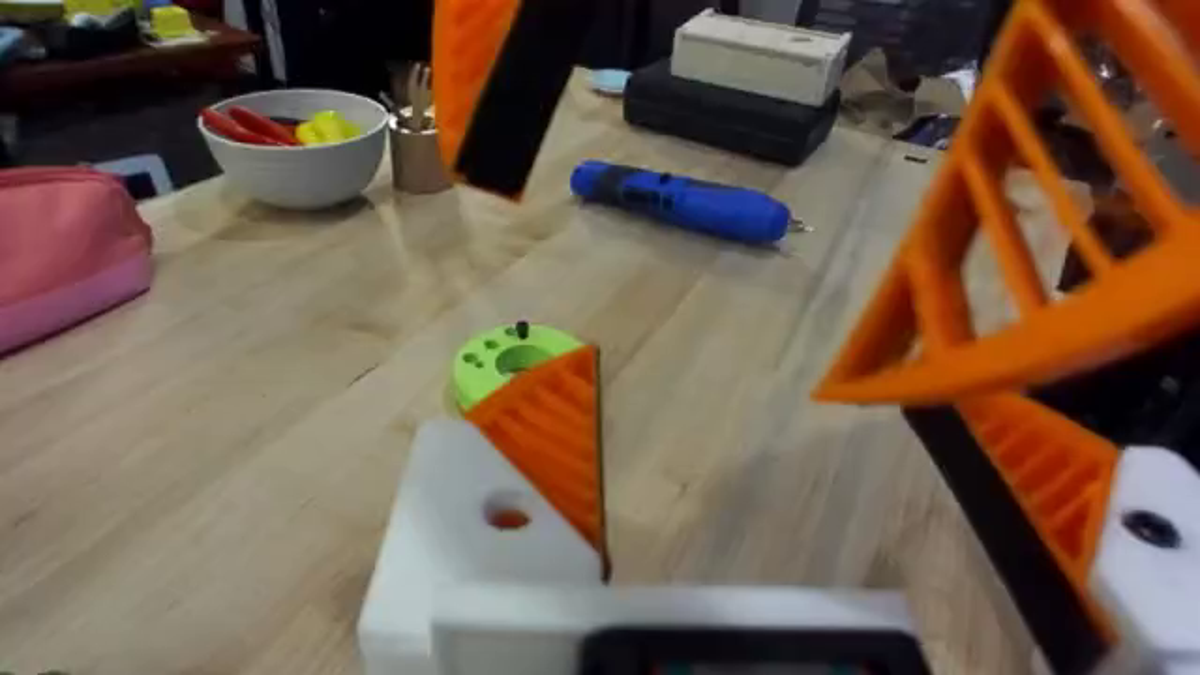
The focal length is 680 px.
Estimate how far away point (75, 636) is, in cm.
28.4
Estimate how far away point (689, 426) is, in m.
0.42
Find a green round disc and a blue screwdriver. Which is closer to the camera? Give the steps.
Green round disc: at (497, 355), depth ≈ 42.5 cm
Blue screwdriver: at (726, 212), depth ≈ 59.7 cm
Comparison: 42.5 < 59.7
Answer: green round disc
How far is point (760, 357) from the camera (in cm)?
48.3
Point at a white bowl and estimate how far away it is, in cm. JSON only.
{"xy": [310, 177], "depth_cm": 55.6}
